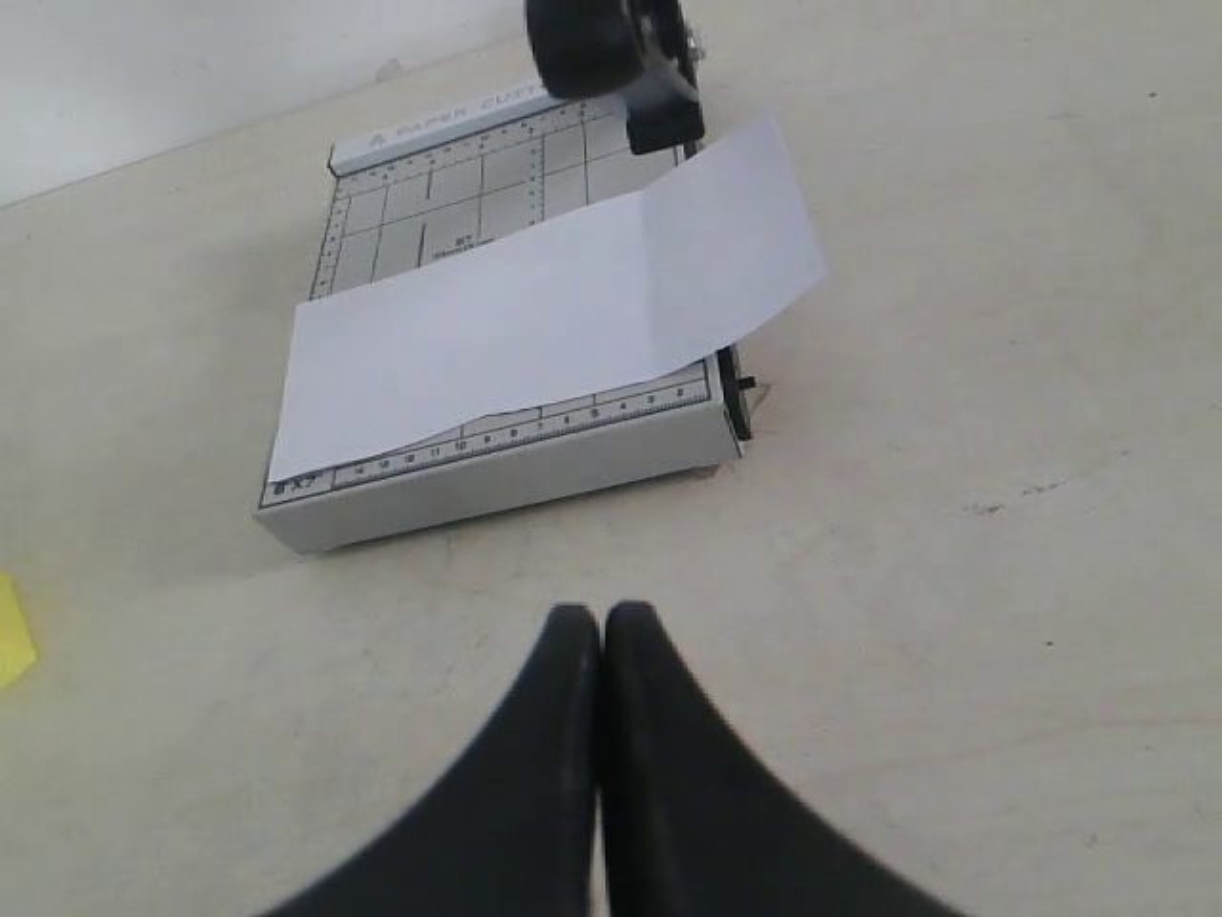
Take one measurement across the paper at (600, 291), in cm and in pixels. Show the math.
Physical span ~ 21.3 cm
Edge pixels: (282, 421), (805, 208)
Apparent span = sqrt((805 - 282)**2 + (421 - 208)**2) = 565 px
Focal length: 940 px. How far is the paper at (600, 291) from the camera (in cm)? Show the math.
Depth = focal length * physical span / apparent span = 940 * 21.3 / 565 = 35.4 cm
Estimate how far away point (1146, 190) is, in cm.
35.0
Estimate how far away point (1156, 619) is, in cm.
25.9
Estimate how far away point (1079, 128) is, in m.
0.379
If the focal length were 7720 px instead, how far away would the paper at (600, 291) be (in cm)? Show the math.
Depth = focal length * physical span / apparent span = 7720 * 21.3 / 565 = 291.0 cm
